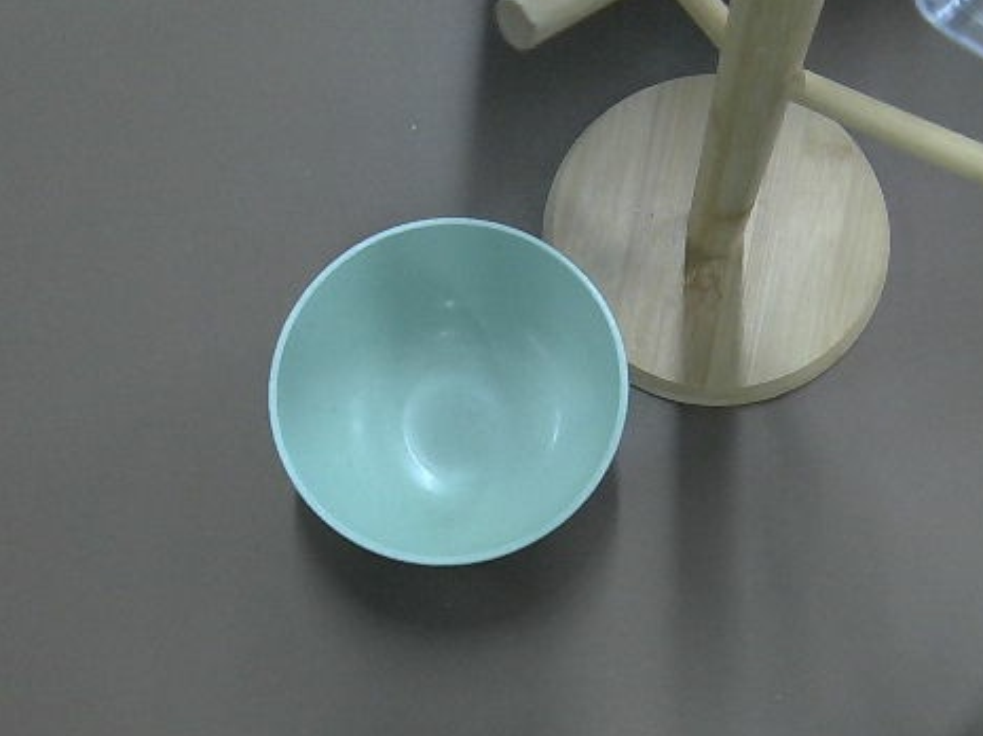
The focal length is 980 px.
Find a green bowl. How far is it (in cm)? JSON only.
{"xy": [449, 392], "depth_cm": 41.2}
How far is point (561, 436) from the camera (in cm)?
39.6
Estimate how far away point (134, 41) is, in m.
0.458
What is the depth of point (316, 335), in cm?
37.9
